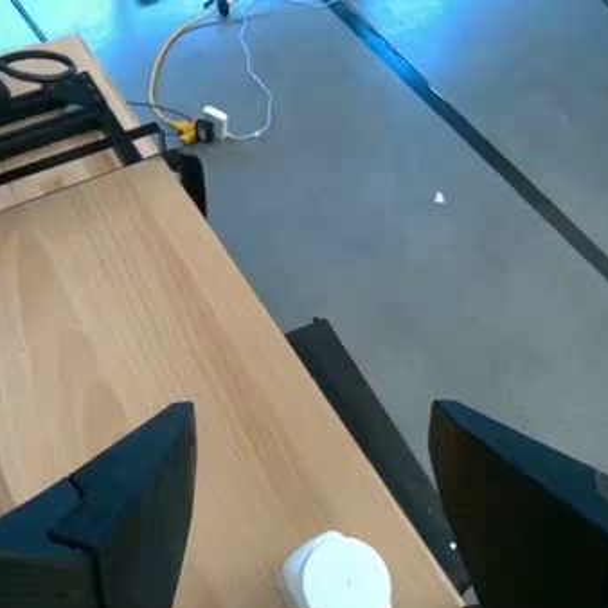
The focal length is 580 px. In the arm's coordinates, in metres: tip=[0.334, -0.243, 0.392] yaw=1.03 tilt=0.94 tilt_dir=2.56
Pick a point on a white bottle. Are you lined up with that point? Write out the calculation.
White bottle: pixel (337, 585)
Where the gripper would land if it went straight down: (262, 604)
Gap right in the image ≈ 0.028 m
Gap up in the image ≈ -0.003 m
Image right, in the arm's axes = (cos(yaw), sin(yaw)) = (cos(1.03), sin(1.03)) = (0.515, 0.857)
Image up, in the arm's axes = (-sin(yaw), cos(yaw)) = (-0.857, 0.515)
Move = gap right · image right + gap up · image up = 0.028 · (0.515, 0.857) + (-0.003) · (-0.857, 0.515) = (0.017, 0.022) m
New position = tip + move = (0.334, -0.243) + (0.017, 0.022) = (0.351, -0.221) m
Distance to move = √(0.017² + 0.022²) = 0.028 m
Lined up (within 0.02 m)? 0.028 ≥ 0.02, so no
